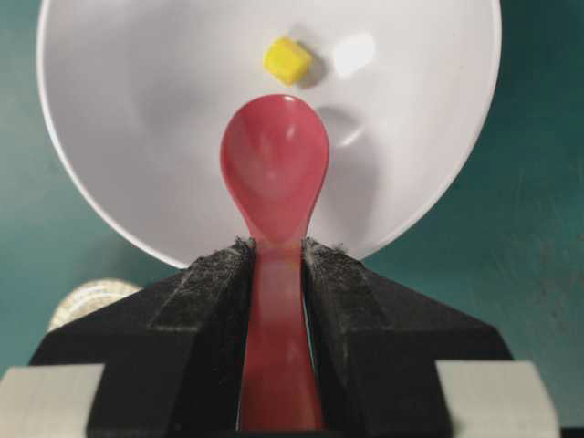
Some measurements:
the block seen at (x=287, y=59) z-depth ... 9 inches
viewer distance to the bowl seen at (x=138, y=109) ... 9 inches
distance camera to the spot at pixel (x=380, y=246) ... 7 inches
distance from the bowl seen at (x=138, y=109) to the block seen at (x=287, y=59) ... 2 inches
depth at the spot at pixel (x=379, y=207) ... 8 inches
